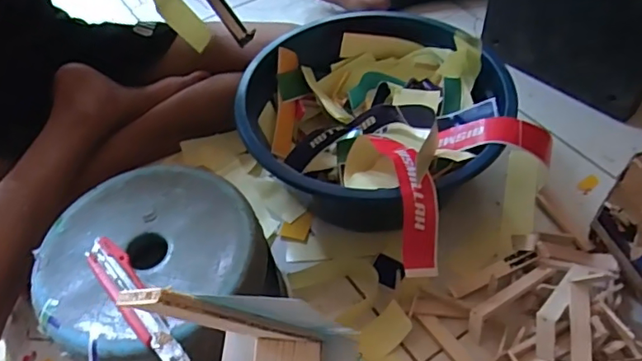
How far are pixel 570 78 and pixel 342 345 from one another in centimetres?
79.6

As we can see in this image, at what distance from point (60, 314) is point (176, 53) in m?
0.468

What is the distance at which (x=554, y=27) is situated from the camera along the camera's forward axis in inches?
31.74

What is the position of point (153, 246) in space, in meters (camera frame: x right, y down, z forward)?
(-0.172, 0.067, 0.550)

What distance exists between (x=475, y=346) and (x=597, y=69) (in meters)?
0.447

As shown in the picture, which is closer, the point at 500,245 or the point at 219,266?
the point at 219,266

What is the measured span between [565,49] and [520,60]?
0.081 metres

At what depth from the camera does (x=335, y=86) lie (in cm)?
81.5

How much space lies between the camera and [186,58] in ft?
2.756

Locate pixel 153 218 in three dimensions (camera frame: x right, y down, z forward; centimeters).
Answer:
(-17.7, 4.0, 56.7)

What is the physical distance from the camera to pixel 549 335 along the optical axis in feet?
1.791

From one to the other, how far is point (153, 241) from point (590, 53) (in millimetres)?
655

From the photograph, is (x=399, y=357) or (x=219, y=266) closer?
(x=219, y=266)

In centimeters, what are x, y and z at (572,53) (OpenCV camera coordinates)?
(37.6, -19.0, 80.1)

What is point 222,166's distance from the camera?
0.802 meters

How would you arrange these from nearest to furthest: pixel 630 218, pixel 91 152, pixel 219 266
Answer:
1. pixel 219 266
2. pixel 630 218
3. pixel 91 152

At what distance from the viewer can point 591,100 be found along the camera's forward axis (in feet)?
2.653

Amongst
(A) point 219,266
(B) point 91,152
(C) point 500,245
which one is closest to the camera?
(A) point 219,266

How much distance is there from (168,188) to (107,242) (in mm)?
88

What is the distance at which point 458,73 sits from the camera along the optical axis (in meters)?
0.705

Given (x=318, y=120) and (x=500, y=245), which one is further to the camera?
(x=318, y=120)

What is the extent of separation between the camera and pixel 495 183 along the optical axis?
29.69 inches

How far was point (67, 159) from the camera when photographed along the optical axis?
0.744 metres
